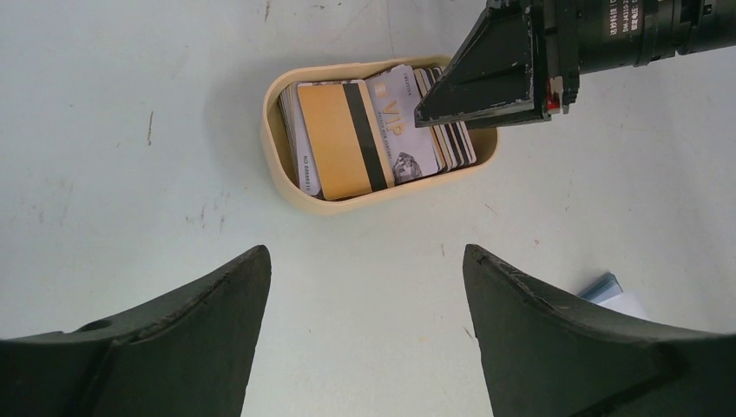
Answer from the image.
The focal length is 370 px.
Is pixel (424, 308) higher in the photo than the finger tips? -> No.
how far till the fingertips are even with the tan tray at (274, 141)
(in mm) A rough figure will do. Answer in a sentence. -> That'd be 125 millimetres.
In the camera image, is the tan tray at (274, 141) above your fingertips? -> Yes.
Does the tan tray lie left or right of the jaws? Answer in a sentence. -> For the tan tray, it's left.
